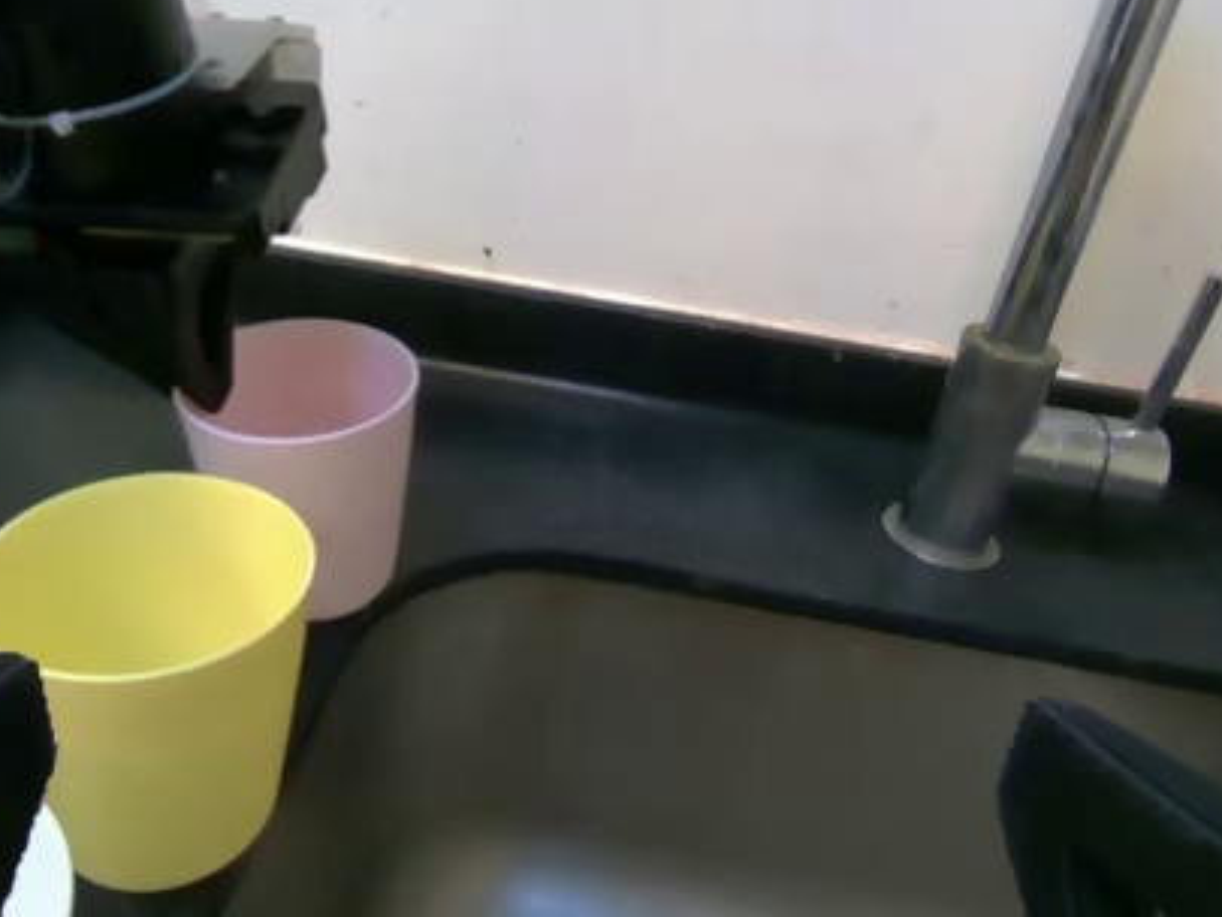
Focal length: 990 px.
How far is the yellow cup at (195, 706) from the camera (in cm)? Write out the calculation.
Actual size ≈ 9.9 cm
Edge pixels: (97, 485), (253, 838)
Apparent size = √((253 − 97)² + (838 − 485)²) = 386 px
Distance = focal length × actual size / apparent size = 990 × 9.9 / 386 = 25.4 cm
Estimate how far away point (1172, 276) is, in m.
0.457
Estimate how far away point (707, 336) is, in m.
0.480
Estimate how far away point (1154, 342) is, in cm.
47.1
